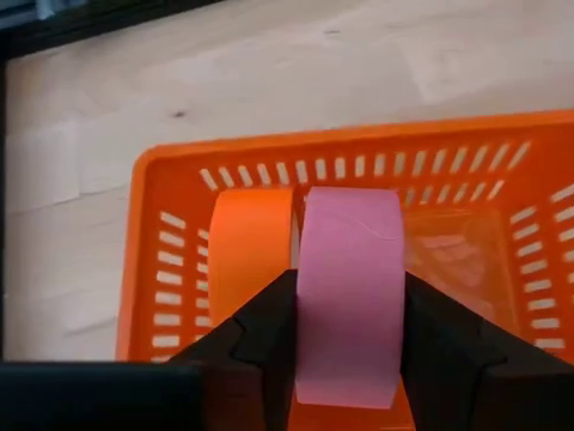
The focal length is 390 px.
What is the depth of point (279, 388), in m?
0.072
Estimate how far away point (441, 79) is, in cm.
19.1
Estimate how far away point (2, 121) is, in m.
0.207
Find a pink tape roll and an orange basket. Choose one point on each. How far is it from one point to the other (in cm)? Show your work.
Pink tape roll: at (349, 287), depth ≈ 8.8 cm
Orange basket: at (527, 244), depth ≈ 15.1 cm
Difference in the image plane ≈ 7.7 cm
Depth difference = 15.1 − 8.8 = 6.3 cm
Straight-line distance = √(difference in the image plane² + depth difference²) = √(7.7² + 6.3²) = 9.9 cm
